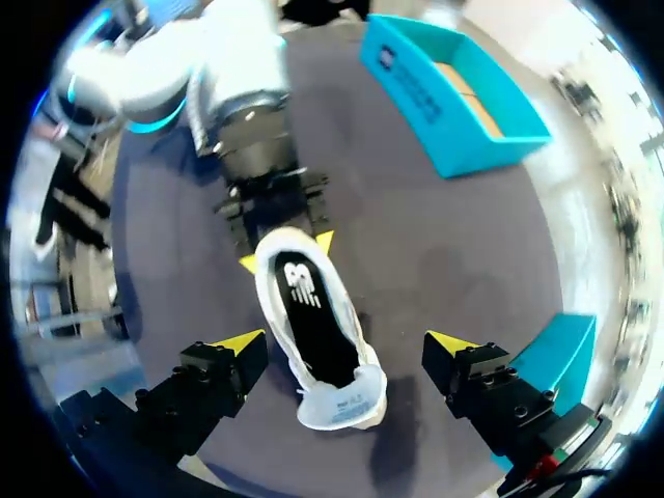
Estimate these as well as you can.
Q1. How far from the camera would you say the point at (396,88) is?
A1. Depth: 32.4 cm.

Q2. Can you measure the point at (243,139) to the dark insole at (312,323)?
A2. 21.0 cm or so.

Q3. camera-to-point at (389,108) minus camera-to-point at (274,142)?
A3. Looks like 21.1 cm.

